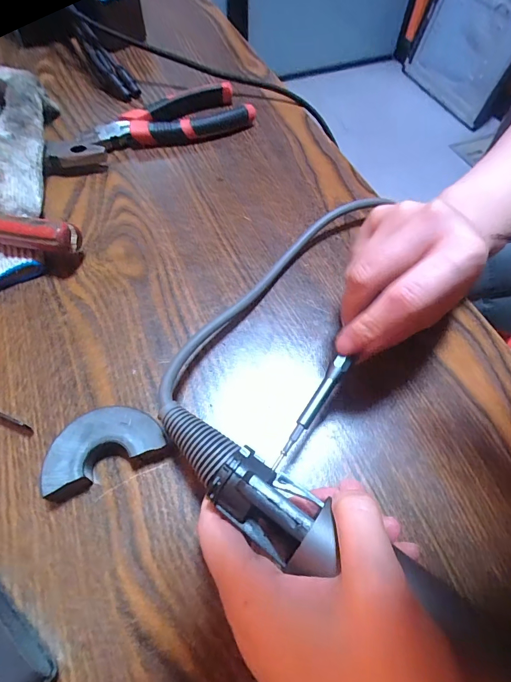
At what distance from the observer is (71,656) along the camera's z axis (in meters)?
0.161

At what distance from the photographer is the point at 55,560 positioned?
180 millimetres

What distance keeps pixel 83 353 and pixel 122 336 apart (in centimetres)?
2.6

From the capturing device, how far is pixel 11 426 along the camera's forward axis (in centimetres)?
21.0

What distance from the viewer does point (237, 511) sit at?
16.1 cm

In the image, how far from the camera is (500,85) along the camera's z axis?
4.562ft

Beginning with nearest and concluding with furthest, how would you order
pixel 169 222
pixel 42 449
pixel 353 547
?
pixel 353 547, pixel 42 449, pixel 169 222

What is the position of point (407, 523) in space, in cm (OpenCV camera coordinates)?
(7.8, 9.3, 19.4)

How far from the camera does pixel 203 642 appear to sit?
0.545 ft

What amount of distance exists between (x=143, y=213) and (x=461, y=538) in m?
0.299

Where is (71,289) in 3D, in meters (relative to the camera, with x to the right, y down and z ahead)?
(-0.125, -0.035, 0.259)

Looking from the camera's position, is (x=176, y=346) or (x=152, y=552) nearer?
(x=152, y=552)

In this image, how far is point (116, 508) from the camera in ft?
0.635

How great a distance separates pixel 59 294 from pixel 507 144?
329 mm

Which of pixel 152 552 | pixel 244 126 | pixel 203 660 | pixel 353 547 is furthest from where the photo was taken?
pixel 244 126

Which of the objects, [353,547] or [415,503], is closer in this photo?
[353,547]

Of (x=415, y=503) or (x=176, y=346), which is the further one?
(x=176, y=346)

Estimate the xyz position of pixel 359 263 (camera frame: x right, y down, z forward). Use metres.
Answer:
(0.053, -0.040, 0.193)

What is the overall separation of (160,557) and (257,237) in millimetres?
219

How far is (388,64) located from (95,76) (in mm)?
1821

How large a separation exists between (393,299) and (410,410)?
8.6 cm

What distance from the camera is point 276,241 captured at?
11.45 inches

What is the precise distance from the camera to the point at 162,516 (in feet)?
0.630
